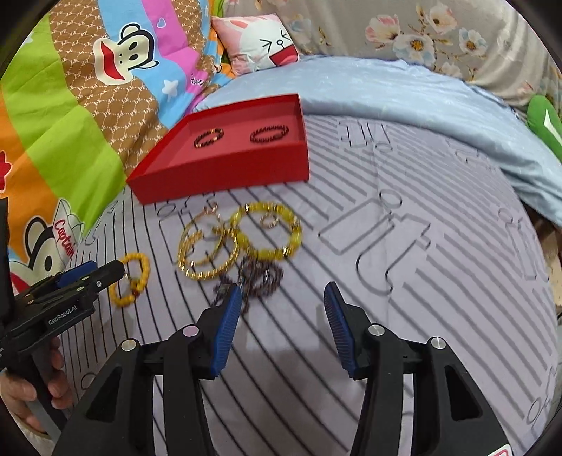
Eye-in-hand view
what depth is point (200, 163) at
A: 5.3 inches
B: 13.9 inches
C: 8.6 inches
C

Could you estimate how far point (371, 141) is from the camera?
A: 11.4 inches
B: 48.3 inches
C: 99.5 inches
D: 23.5 inches
A

In this image, which is closer: point (457, 228) or point (380, 312)?
A: point (457, 228)
B: point (380, 312)
B

What distance separates point (317, 270) from the camera?
A: 6.6 inches
B: 12.9 inches
C: 25.2 inches
D: 49.0 inches
A

which is nearer, point (434, 331) or point (200, 337)
A: point (200, 337)
B: point (434, 331)
A

Checking: how far is point (457, 228) from point (434, 331)?
A: 2.1 inches
B: 4.5 inches
B

Next, the distance between point (200, 163) and point (371, 141).
A: 18.9 inches
B: 9.6 inches
C: 4.9 inches
D: 37.1 inches
B

how far away is point (200, 337) from point (317, 270)
A: 4.5 inches
B: 2.0 inches
A

